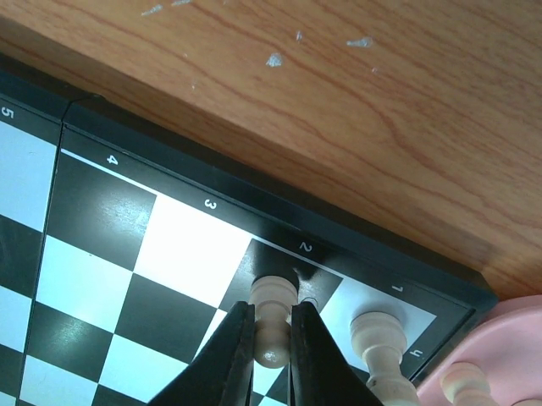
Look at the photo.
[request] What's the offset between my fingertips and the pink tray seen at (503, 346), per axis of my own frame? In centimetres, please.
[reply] Right 8.6 centimeters, down 3.0 centimeters and forward 1.8 centimeters
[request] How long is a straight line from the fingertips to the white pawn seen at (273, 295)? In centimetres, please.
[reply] 0.7 centimeters
